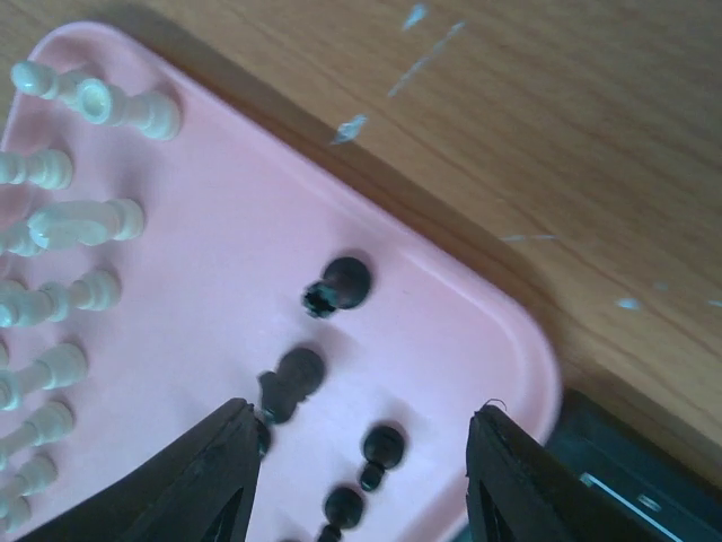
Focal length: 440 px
Prompt: Horizontal alignment with the dark pawn at pixel <299, 375> requires moving which way, left or right?
Response: Left

Prompt: distance from camera to the black pawn at pixel <385, 445>?
Response: Around 154 mm

Prompt: Looking at this frame, how far are the fingertips from the pink tray at pixel <249, 220>?
Response: Around 91 mm

Prompt: side-to-side offset of the black pawn at pixel <385, 445> from fingertips
Response: Right by 6 mm

Prompt: What distance is the dark pawn at pixel <299, 375> from the camera at?
Response: Around 152 mm

Prompt: tell me up or down in the wrist image to point at the black pawn at pixel <385, 445>
Response: Down

